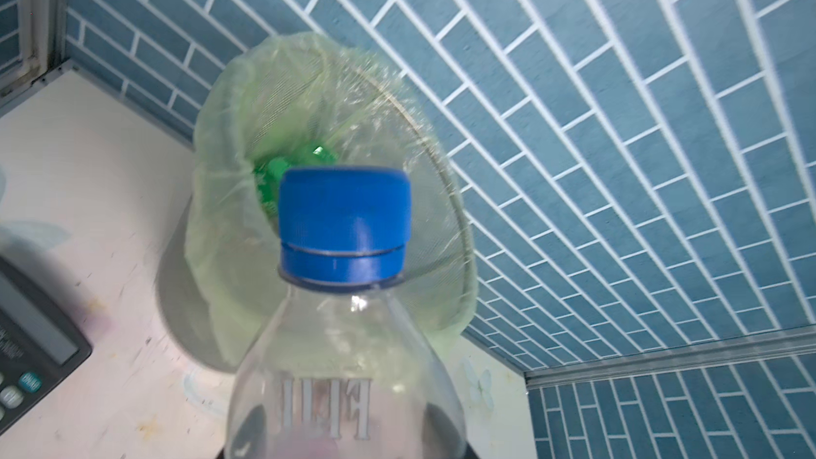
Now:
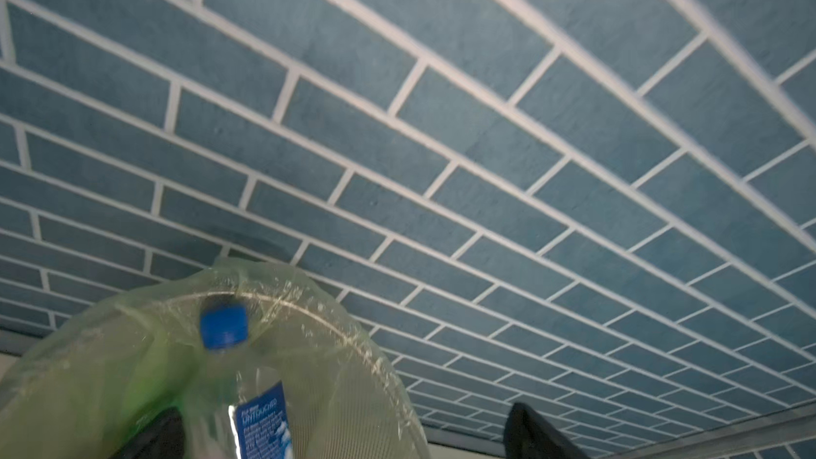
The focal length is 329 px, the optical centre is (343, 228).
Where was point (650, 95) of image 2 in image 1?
[679, 4]
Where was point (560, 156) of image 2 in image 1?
[606, 40]
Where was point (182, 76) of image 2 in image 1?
out of view
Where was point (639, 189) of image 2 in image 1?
[647, 86]
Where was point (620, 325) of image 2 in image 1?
[596, 218]
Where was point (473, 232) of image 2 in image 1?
[525, 95]
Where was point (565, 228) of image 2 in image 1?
[588, 109]
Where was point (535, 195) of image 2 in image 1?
[578, 72]
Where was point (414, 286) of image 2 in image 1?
[465, 138]
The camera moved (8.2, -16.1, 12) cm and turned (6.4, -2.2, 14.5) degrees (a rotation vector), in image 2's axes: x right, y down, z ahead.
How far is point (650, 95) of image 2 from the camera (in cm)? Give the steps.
Match in image 1: (679, 4)
Lens distortion: small, but non-square pixels can throw off triangulation
Depth ≈ 20.3 cm
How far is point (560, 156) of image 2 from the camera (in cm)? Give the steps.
Match in image 1: (606, 40)
Lens distortion: small, but non-square pixels can throw off triangulation
Depth ≈ 23.4 cm
